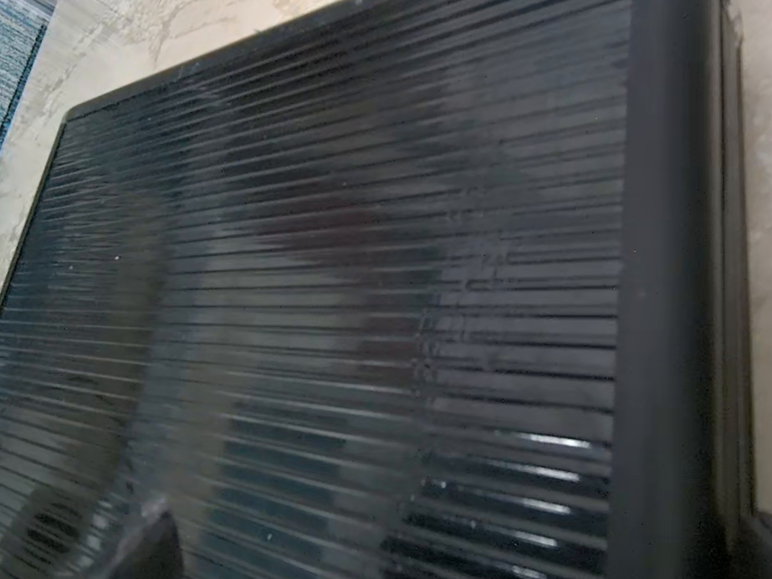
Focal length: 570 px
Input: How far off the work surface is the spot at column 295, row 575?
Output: 60 mm.
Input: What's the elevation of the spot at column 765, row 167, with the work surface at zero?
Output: 0 mm.
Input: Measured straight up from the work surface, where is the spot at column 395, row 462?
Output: 60 mm.
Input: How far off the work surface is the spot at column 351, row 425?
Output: 59 mm.
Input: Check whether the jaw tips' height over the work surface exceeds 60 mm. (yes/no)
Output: Yes.
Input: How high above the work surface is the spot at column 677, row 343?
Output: 61 mm.
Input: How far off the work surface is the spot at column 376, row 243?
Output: 59 mm.
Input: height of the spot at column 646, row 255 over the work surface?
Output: 62 mm.
